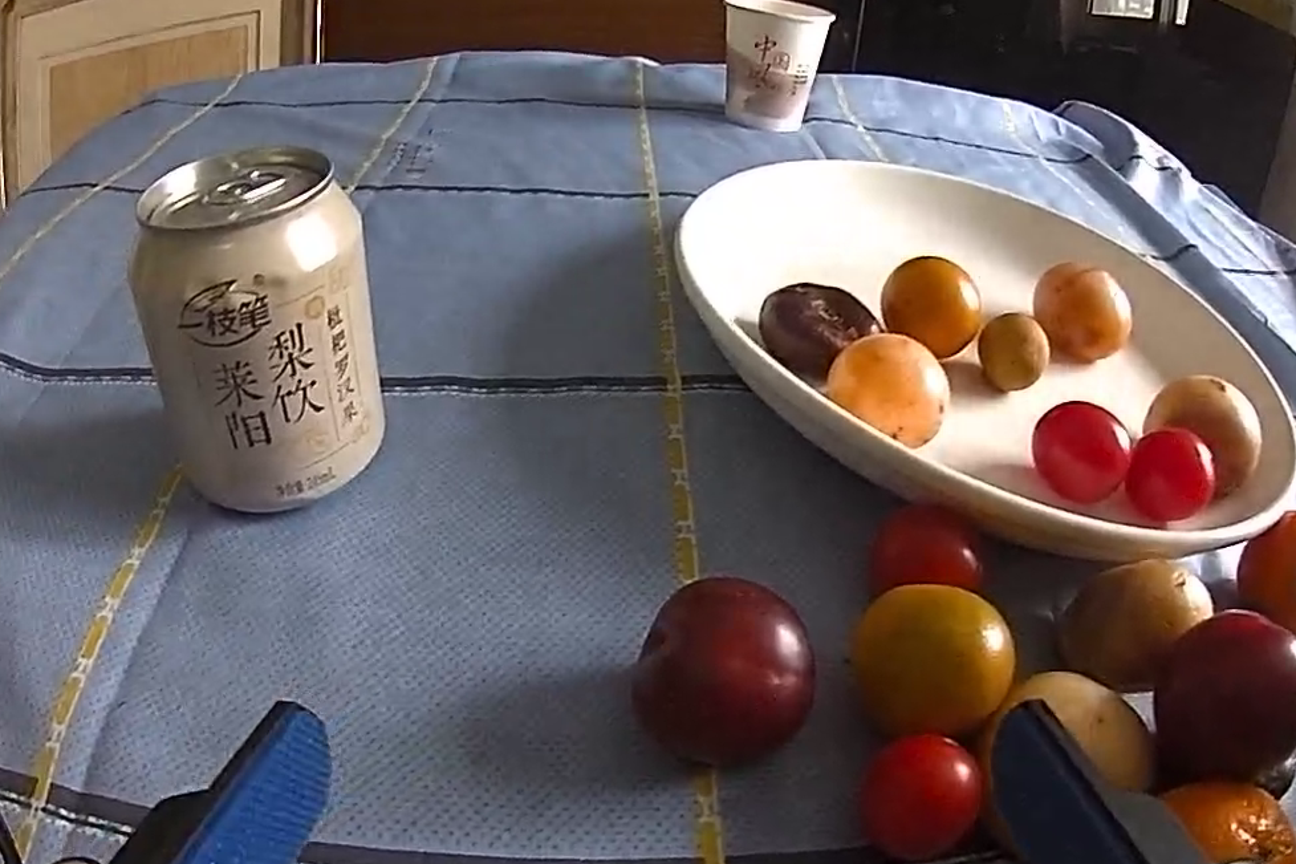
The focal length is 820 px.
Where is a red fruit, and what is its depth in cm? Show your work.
Position in the image: (724, 673)
Opposite edges: (693, 761), (760, 585)
Size in pixels = sqrt((760 - 693)**2 + (761 - 585)**2) = 188 px
Real size ~ 3.9 cm
Distance = focal length * real size / size in pixels = 820 * 3.9 / 188 = 17.0 cm
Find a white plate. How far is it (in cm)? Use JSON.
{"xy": [842, 223], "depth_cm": 35.5}
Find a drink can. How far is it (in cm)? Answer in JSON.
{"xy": [254, 259], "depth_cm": 16.7}
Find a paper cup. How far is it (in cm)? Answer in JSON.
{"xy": [776, 37], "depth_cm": 45.8}
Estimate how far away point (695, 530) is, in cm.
22.9
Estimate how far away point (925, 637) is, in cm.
16.9
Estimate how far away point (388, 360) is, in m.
0.275
